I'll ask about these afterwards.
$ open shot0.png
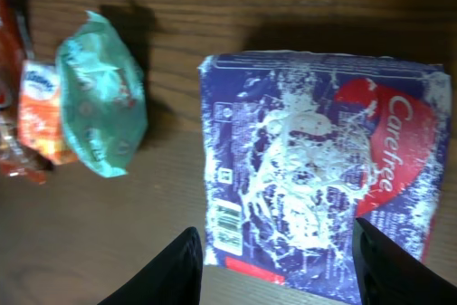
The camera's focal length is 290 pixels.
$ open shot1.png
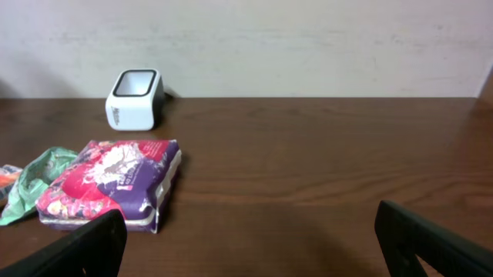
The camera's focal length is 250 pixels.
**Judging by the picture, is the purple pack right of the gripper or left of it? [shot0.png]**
Right

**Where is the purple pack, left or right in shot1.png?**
Left

